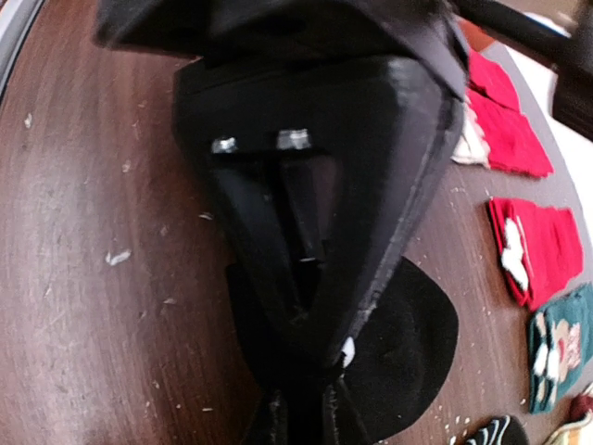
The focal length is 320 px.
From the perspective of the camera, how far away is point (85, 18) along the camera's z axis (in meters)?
0.104

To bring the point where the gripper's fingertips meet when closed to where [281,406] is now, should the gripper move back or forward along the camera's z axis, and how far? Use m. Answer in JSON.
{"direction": "back", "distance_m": 0.021}

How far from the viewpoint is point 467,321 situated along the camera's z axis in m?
0.152

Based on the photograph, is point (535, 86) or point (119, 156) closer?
point (119, 156)

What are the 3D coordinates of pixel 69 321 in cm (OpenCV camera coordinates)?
(-7.0, 3.0, 7.3)

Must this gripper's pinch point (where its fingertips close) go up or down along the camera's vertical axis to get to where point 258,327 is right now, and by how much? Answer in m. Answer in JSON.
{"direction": "up", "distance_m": 0.021}

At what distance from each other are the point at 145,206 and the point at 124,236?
1.3 cm

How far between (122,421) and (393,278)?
0.110 metres

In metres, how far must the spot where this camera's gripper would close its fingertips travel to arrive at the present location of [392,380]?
0.035

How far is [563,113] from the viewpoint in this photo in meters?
0.042

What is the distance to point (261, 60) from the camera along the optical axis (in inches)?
2.14

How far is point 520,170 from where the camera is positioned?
250 millimetres

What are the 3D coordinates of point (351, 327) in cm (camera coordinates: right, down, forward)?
(1.3, 2.7, 7.4)

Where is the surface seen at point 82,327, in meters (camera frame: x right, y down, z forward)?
(-0.065, 0.032, 0.075)

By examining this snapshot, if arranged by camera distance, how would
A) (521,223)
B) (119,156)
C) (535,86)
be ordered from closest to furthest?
(119,156), (521,223), (535,86)

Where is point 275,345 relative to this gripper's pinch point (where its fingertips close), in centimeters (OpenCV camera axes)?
(-0.9, -1.8, -0.4)

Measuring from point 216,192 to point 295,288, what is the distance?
0.034m

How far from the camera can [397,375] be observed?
105 millimetres

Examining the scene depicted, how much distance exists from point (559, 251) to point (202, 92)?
33.6cm

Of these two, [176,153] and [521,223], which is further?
[521,223]

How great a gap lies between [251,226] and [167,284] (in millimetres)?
37

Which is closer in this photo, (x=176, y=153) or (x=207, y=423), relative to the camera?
(x=207, y=423)

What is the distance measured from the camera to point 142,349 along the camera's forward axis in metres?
0.082

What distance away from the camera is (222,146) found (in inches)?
2.81

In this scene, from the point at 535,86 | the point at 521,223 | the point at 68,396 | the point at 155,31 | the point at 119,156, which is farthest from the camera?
the point at 535,86

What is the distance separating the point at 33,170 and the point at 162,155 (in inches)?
1.93

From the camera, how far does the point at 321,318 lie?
0.073 m
